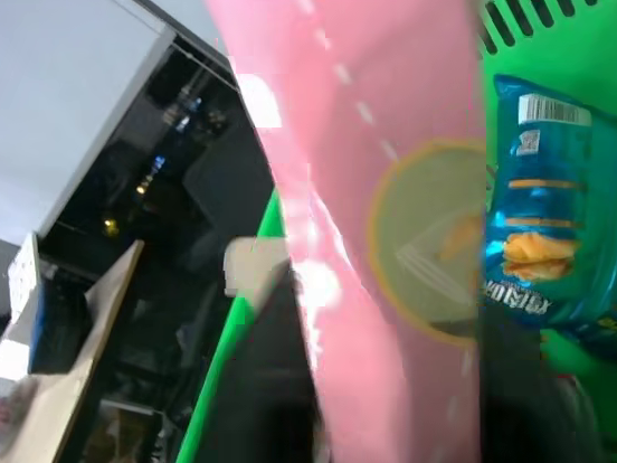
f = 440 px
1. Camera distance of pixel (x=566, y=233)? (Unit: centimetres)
approx. 18.5 cm
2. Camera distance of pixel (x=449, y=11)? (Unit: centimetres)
approx. 4.9 cm
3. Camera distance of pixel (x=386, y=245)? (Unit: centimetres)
approx. 5.1 cm
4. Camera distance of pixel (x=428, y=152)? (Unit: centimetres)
approx. 5.0 cm
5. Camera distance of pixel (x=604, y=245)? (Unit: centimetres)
approx. 17.8 cm
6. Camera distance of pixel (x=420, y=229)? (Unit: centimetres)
approx. 5.2 cm
